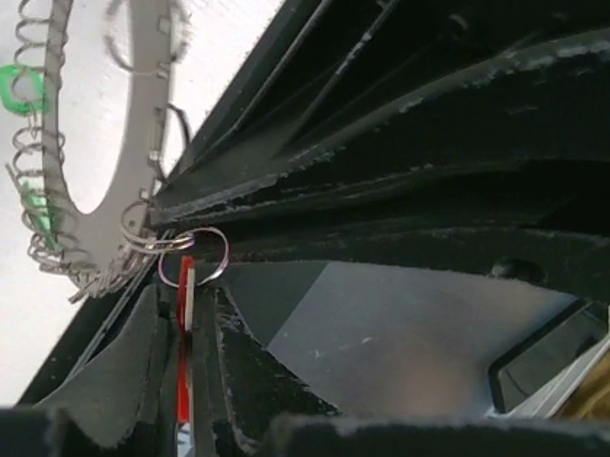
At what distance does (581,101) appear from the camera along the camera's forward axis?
0.095 m

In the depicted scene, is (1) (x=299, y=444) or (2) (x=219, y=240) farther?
(2) (x=219, y=240)

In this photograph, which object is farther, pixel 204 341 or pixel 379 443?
pixel 204 341

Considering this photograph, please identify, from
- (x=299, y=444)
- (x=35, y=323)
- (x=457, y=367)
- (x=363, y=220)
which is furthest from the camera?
(x=457, y=367)

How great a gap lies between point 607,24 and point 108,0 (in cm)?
29.7

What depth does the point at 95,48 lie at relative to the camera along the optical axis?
348 millimetres

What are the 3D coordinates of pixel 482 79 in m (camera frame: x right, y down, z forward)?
(0.026, -0.023, 0.102)

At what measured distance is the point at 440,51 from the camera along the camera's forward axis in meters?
0.136

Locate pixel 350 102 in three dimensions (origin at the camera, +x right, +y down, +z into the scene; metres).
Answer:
(0.009, -0.027, 0.139)

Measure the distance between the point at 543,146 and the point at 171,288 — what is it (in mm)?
76

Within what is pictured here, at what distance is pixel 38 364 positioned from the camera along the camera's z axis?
41.7cm

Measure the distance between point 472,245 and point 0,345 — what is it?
36.4 cm

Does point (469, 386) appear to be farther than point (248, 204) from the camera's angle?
Yes

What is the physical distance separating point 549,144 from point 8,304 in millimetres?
370

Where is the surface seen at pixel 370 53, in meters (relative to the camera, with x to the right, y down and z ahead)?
(0.013, -0.037, 0.136)

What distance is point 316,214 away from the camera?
13.7 centimetres

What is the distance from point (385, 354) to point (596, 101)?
0.533 metres

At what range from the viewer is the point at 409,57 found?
0.138 m

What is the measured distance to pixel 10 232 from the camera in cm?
36.7

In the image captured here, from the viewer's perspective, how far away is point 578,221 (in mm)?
112

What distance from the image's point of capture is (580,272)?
0.120 metres

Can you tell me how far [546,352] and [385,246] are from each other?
66.6 cm

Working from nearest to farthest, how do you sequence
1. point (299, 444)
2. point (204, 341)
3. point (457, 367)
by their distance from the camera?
point (299, 444), point (204, 341), point (457, 367)
